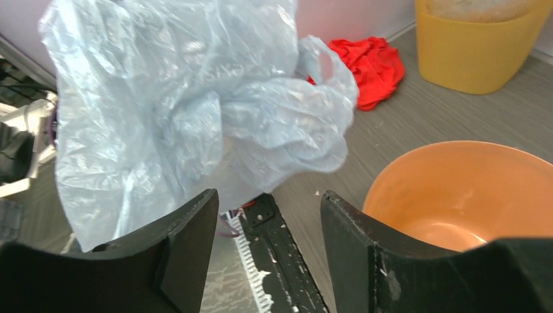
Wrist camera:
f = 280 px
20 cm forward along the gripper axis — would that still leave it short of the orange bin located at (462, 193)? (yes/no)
no
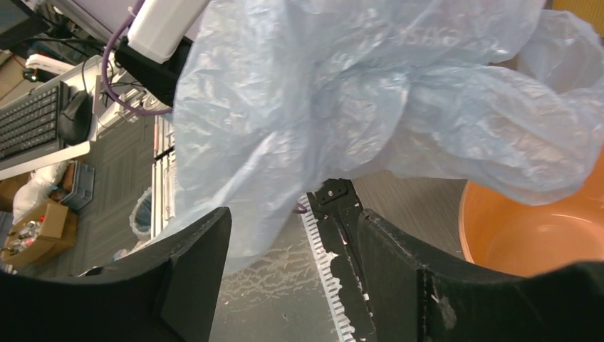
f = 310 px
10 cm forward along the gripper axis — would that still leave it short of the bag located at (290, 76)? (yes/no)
no
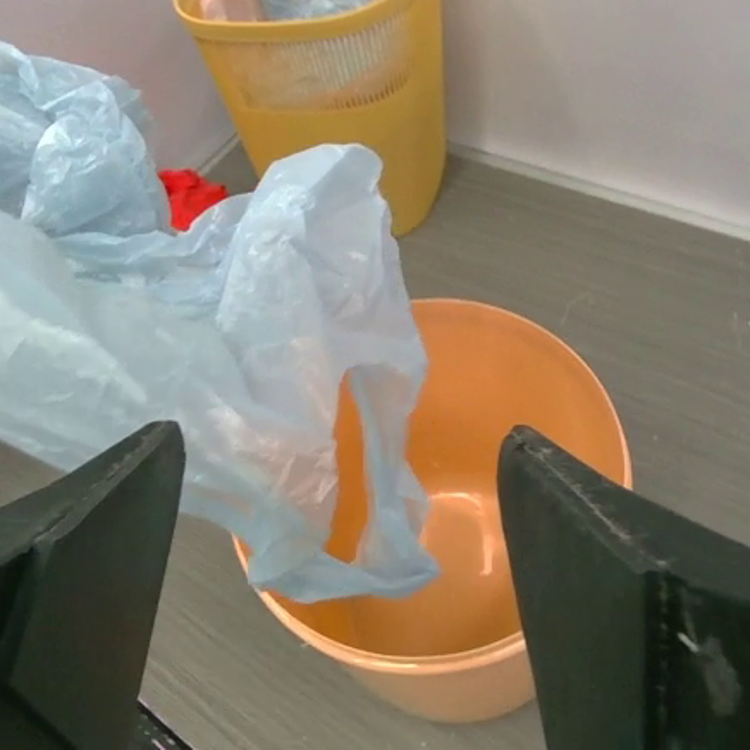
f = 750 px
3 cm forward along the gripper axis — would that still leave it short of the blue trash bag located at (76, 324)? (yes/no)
yes
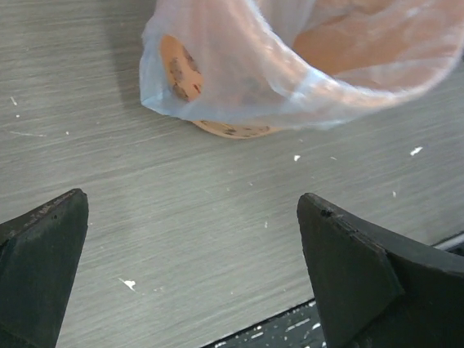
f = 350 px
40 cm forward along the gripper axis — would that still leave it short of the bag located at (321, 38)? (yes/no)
no
